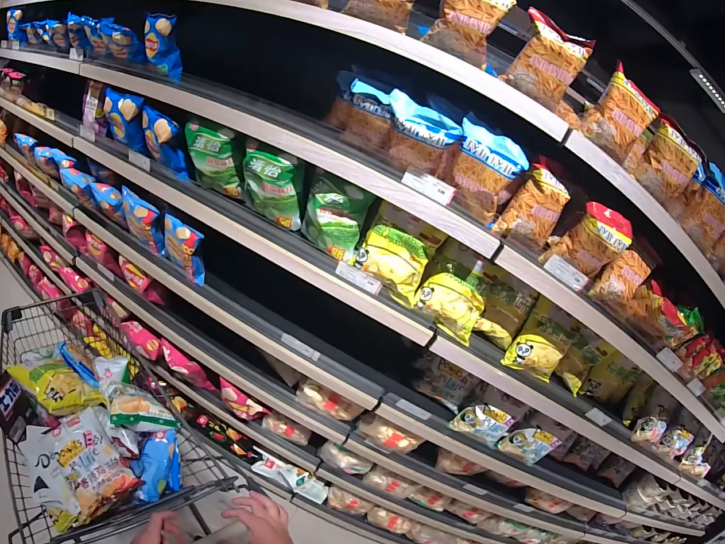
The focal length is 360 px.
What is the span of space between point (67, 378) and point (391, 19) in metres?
0.965

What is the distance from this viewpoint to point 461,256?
721 mm

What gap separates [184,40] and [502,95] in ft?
4.998

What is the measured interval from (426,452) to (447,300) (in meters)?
0.583

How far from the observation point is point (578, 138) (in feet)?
1.607

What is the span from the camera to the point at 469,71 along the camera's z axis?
1.617 feet

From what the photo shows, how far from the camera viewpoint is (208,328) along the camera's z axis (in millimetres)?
1045

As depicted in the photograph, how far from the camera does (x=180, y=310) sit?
1.030m

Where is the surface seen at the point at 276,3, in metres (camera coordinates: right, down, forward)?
(-0.143, -0.501, 0.507)

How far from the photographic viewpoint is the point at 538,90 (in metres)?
0.499

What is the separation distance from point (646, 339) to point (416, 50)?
745mm

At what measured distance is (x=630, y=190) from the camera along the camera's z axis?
48.7 cm

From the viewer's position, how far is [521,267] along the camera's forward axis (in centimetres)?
62.7

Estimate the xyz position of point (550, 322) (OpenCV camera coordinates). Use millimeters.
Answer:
(435, 113, 729)

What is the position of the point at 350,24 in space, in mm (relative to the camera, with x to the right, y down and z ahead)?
(-7, -429, 506)

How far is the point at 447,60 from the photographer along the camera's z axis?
0.496m

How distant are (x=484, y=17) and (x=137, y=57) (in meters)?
0.794

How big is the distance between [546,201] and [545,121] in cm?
15.1
